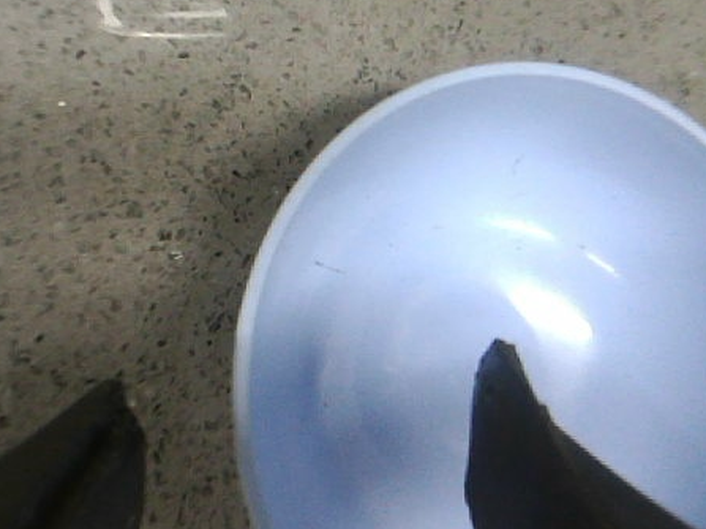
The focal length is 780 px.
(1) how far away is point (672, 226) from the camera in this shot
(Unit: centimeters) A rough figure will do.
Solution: 19 cm from the camera.
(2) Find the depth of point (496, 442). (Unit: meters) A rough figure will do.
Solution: The camera is 0.11 m from point (496, 442).
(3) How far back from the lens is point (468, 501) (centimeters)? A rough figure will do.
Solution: Estimated at 12 cm.
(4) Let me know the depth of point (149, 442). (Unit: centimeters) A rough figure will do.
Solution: About 18 cm.
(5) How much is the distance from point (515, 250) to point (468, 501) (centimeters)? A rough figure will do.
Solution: That's roughly 9 cm.
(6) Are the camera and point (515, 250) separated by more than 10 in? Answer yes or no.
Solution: no
